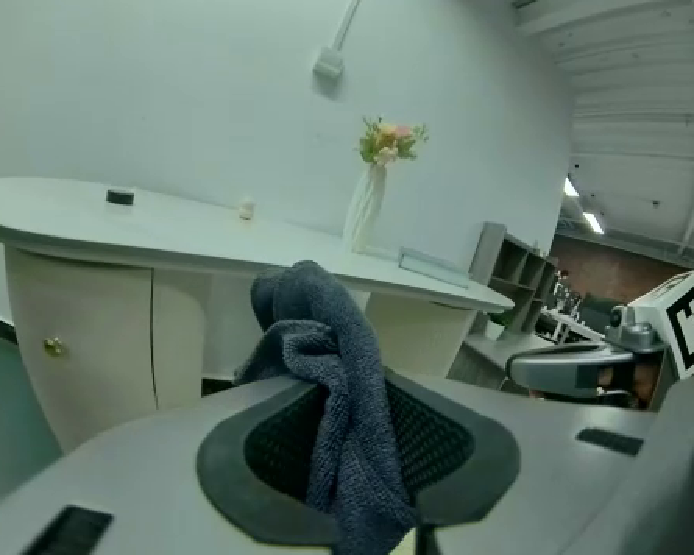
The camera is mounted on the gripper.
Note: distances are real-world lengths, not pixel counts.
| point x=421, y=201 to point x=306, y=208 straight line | 0.499 m |
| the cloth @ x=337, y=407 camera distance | 0.094 m |
